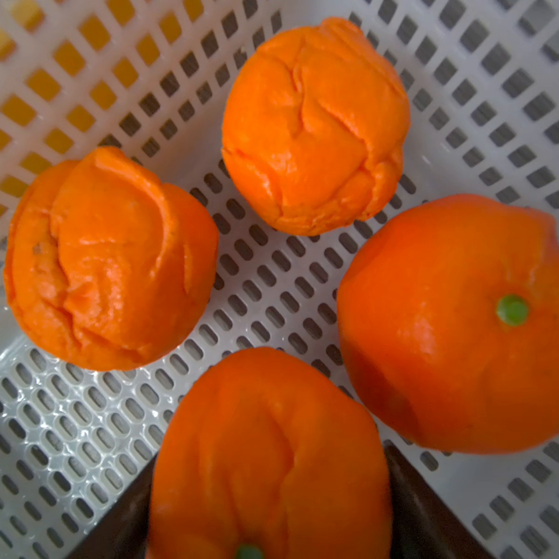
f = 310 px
Is the small round orange at 113,239 at a distance of less than 50 mm from the tips of the gripper fingers? Reply YES or NO.

NO.

